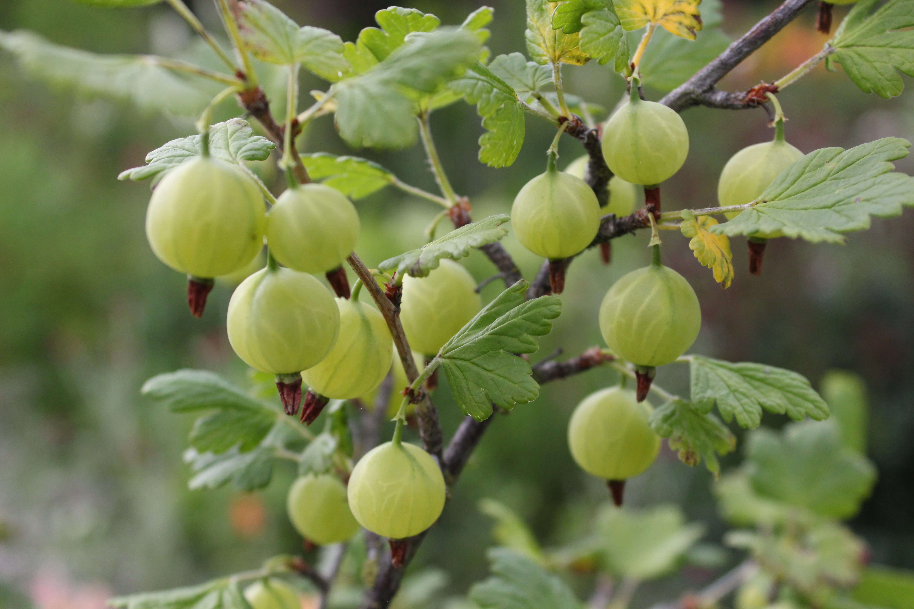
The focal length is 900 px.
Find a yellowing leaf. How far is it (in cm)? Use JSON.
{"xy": [709, 246], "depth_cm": 13.7}
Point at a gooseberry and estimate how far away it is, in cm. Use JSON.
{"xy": [650, 315], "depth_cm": 14.2}
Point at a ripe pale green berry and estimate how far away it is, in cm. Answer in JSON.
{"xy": [206, 218], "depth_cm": 11.7}
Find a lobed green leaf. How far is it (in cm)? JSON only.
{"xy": [221, 148], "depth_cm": 14.4}
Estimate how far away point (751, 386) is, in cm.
15.7
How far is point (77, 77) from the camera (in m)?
0.11
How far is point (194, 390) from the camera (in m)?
0.18
